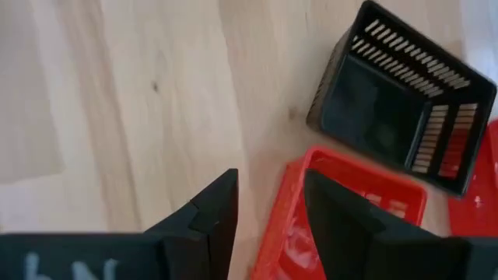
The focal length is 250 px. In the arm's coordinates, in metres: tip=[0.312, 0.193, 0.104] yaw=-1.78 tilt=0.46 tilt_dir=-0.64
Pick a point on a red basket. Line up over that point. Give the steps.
Red basket: at (288, 260)
Spot straight below the gripper: (231, 169)
Gap right in the image ≈ 0.055 m
Gap up in the image ≈ -0.086 m
Image right, in the arm's axes = (cos(yaw), sin(yaw)) = (cos(-1.78), sin(-1.78)) = (-0.208, -0.978)
Image up, in the arm's axes = (-sin(yaw), cos(yaw)) = (0.978, -0.208)
Move = gap right × image right + gap up × image up = 0.055 × (-0.208, -0.978) + (-0.086) × (0.978, -0.208) = (-0.096, -0.036) m
Goal = tip + move = (0.312, 0.193) + (-0.096, -0.036) = (0.216, 0.157) m
Distance to move = √((-0.096)² + (-0.036)²) = 0.103 m
Already lined up (within 0.02 m)? 0.103 ≥ 0.02, so no
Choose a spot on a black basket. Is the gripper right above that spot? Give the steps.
Black basket: at (401, 105)
Spot straight below the gripper: (231, 169)
Gap right in the image ≈ 0.184 m
Gap up in the image ≈ 0.067 m
Image right, in the arm's axes = (cos(yaw), sin(yaw)) = (cos(-1.78), sin(-1.78)) = (-0.208, -0.978)
Image up, in the arm's axes = (-sin(yaw), cos(yaw)) = (0.978, -0.208)
Move = gap right × image right + gap up × image up = 0.184 × (-0.208, -0.978) + 0.067 × (0.978, -0.208) = (0.027, -0.194) m
Goal = tip + move = (0.312, 0.193) + (0.027, -0.194) = (0.339, -0.001) m
Distance to move = √(0.027² + (-0.194)²) = 0.196 m
Lined up (within 0.02 m)? 0.196 ≥ 0.02, so no
